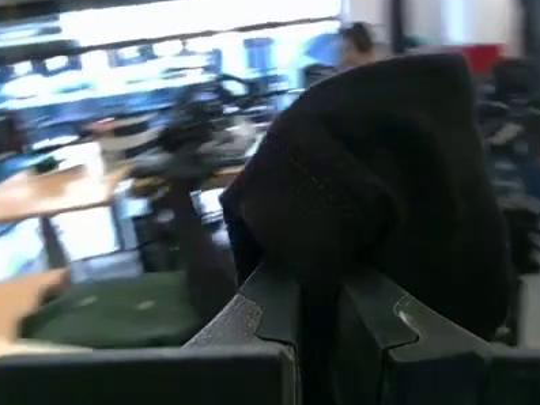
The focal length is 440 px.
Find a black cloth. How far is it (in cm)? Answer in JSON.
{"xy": [362, 192], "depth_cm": 9.3}
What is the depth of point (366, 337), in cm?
6.5
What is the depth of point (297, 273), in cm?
8.5
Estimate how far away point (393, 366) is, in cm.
5.4
